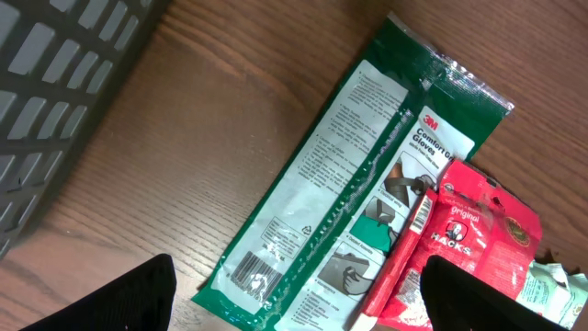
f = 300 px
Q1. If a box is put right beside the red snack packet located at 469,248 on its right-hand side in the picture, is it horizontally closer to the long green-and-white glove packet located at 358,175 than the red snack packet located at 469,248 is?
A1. No

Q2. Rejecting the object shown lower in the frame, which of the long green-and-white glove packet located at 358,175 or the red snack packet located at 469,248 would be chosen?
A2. The long green-and-white glove packet

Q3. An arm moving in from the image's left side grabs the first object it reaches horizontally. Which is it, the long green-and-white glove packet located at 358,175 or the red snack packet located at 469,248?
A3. The long green-and-white glove packet

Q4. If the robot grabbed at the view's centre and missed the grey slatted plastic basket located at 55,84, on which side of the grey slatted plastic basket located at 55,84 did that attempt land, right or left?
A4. Right

